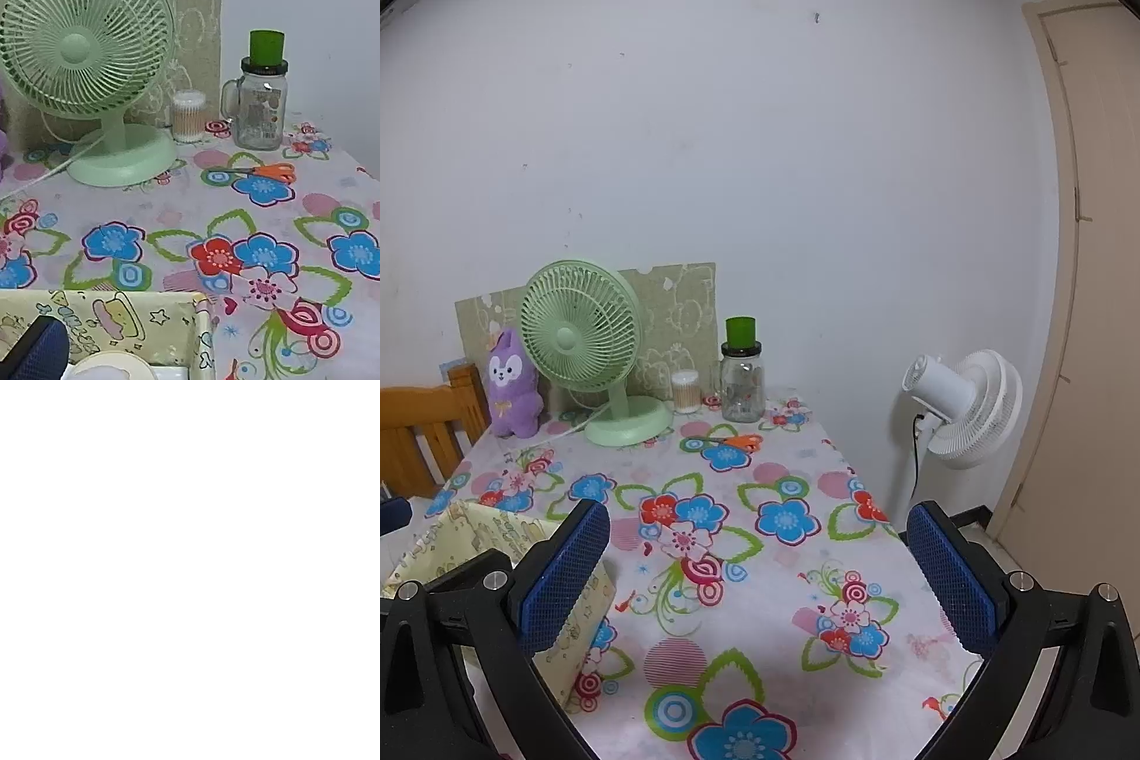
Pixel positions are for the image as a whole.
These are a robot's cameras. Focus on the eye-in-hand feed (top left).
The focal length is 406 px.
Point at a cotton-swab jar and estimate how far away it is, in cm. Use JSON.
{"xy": [189, 116], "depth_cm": 64.1}
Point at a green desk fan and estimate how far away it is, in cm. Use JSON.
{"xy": [91, 60], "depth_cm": 40.4}
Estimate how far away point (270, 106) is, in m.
0.608
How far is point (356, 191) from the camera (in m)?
0.559
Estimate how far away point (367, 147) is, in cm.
92.1
